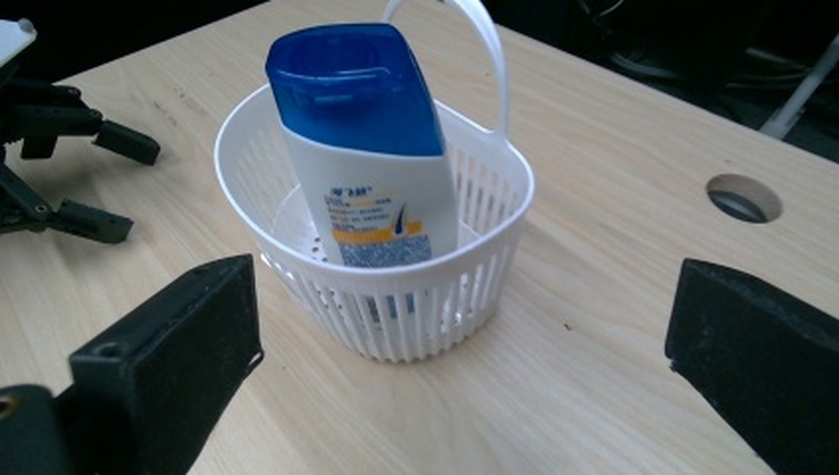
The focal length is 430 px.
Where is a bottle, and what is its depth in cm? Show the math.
Position in the image: (369, 159)
Edge pixels: (294, 164), (441, 122)
Size in pixels = sqrt((441 - 294)^2 + (164 - 122)^2) = 153 px
Actual size: about 5.4 cm
Depth = focal length * actual size / size in pixels = 430 * 5.4 / 153 = 15.2 cm
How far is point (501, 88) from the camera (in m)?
0.183
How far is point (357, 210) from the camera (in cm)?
15.9
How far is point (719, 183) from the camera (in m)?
0.325
